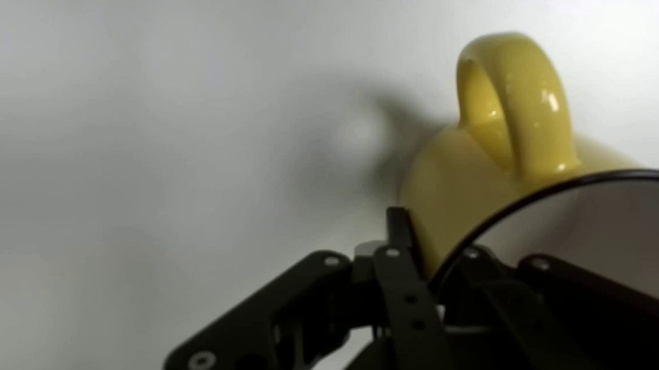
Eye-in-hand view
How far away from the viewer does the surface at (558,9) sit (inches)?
About 6.8 in.
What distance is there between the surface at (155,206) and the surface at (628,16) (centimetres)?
Roughly 21.7 cm.
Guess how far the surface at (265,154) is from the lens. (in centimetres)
About 18.4 cm from the camera.
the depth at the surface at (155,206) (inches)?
Around 7.5 in.
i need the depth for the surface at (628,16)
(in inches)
Maybe 6.8 in.
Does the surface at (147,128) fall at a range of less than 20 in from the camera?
yep
